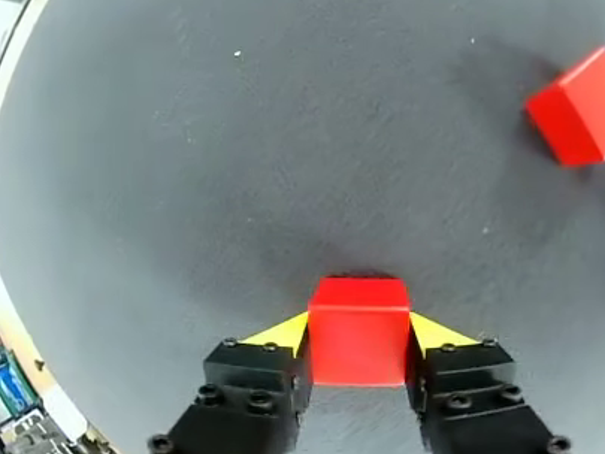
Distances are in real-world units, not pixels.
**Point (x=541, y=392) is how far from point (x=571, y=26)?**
Approx. 17.0cm.

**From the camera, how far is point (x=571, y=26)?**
Approx. 7.5cm.

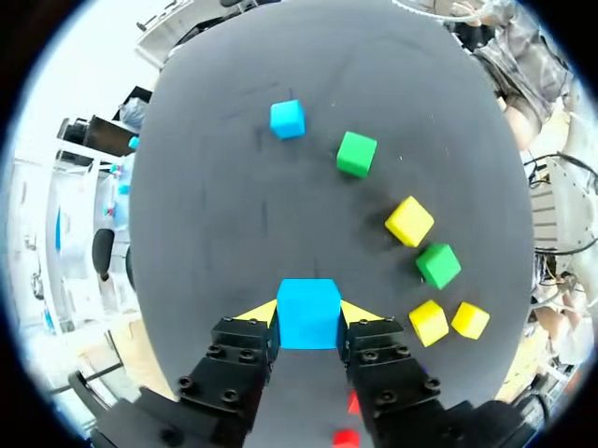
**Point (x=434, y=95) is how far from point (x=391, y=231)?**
Approx. 19.6cm.

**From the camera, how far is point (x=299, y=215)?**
Approx. 20.1cm.

